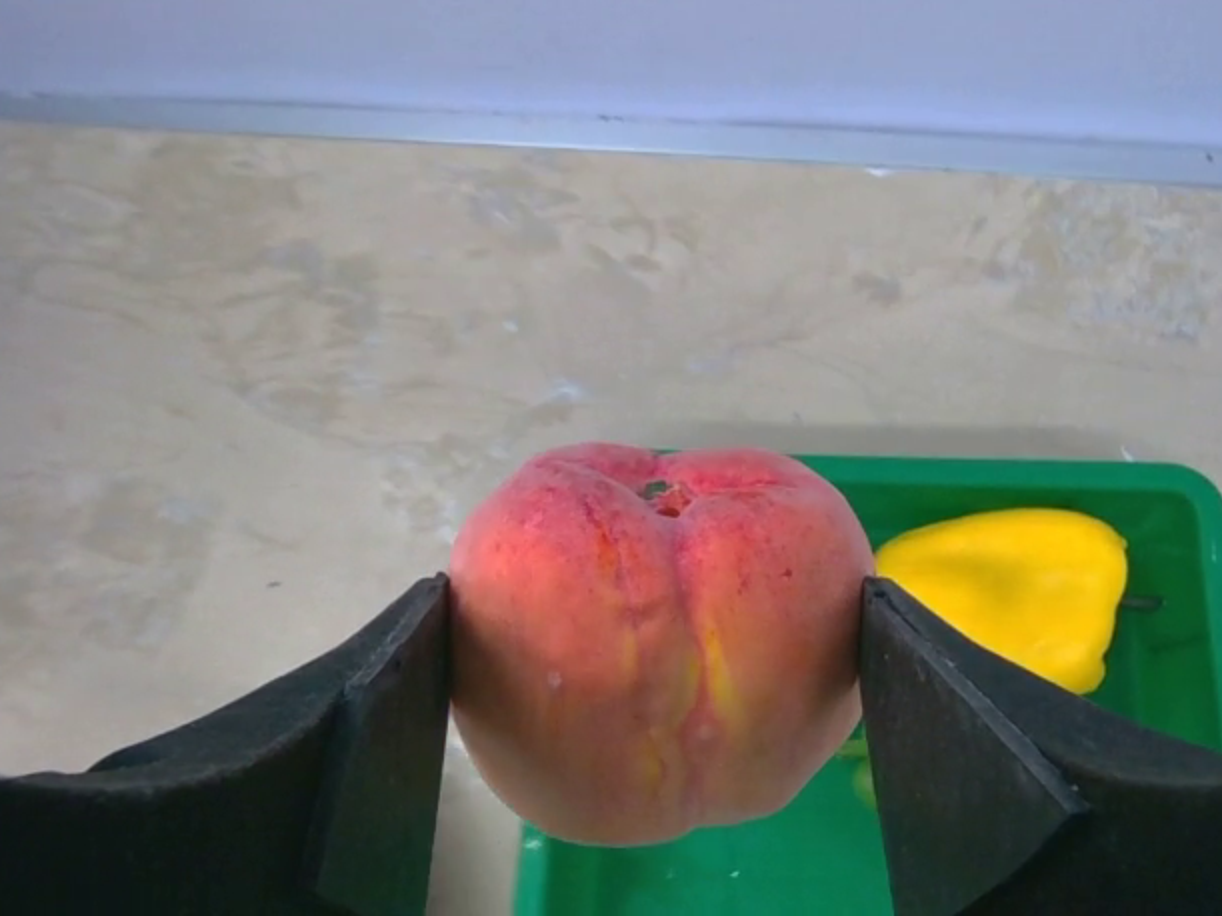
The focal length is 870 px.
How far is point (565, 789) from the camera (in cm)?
12.4
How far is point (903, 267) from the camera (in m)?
0.427
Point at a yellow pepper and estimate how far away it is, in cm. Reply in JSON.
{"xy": [1015, 571], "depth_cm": 30.7}
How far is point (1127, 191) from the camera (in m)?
0.424
